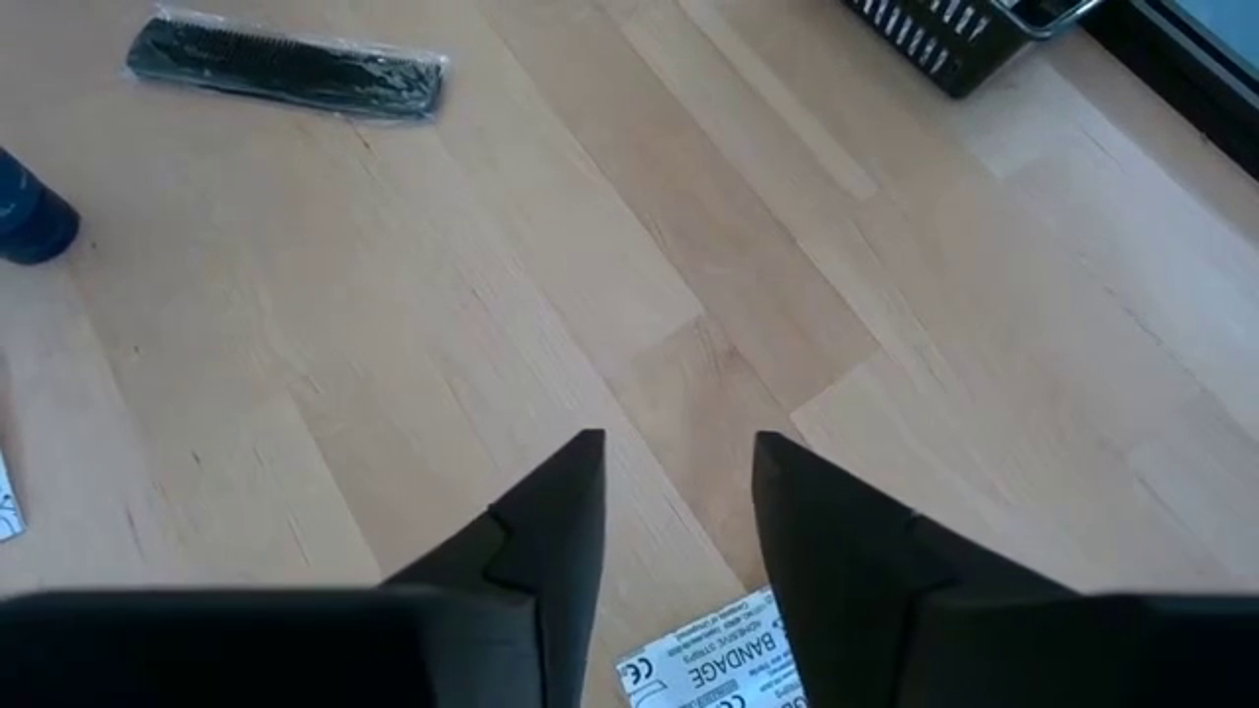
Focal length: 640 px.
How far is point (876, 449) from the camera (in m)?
0.22
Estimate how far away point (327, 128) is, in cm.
25.6
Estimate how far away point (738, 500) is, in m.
0.21
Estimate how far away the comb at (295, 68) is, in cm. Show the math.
True span ≈ 12.8 cm
Edge pixels: (134, 41), (438, 93)
Span in the image = √((438 − 134)² + (93 − 41)²) = 308 px
Distance = focal length × true span / span in the image = 640 × 12.8 / 308 = 26.6 cm
